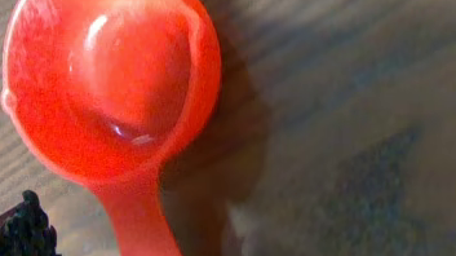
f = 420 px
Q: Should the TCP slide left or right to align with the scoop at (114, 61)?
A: Left
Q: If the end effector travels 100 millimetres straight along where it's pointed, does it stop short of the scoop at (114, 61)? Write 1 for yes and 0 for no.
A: 0
